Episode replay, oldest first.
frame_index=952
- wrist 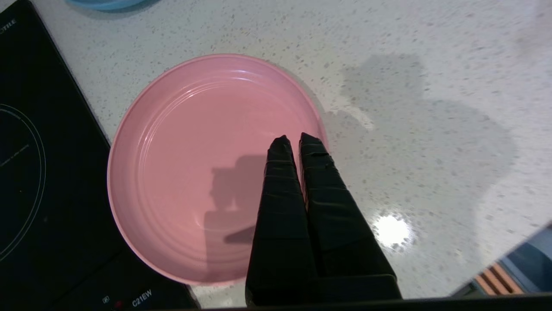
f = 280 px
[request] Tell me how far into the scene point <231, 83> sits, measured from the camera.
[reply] The distance between the lens and point <231, 83> is 27.1cm.
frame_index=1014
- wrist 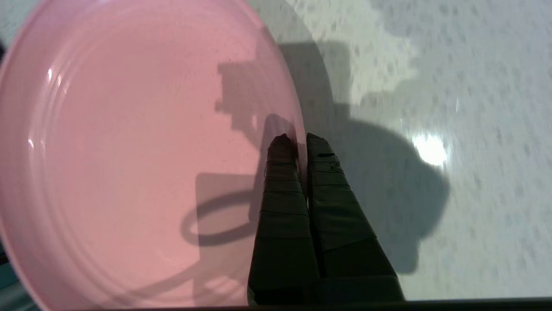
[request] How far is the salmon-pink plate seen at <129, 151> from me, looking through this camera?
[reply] From where the picture was taken, the salmon-pink plate seen at <129, 151> is about 16.9cm away.
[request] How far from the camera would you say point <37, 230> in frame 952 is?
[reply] The z-distance from the camera to point <37, 230> in frame 952 is 29.7cm.
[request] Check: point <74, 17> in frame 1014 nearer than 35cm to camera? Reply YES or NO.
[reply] YES
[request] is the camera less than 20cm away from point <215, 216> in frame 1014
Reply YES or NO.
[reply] YES
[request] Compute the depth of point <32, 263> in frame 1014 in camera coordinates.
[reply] The distance from the camera to point <32, 263> in frame 1014 is 16.6cm.
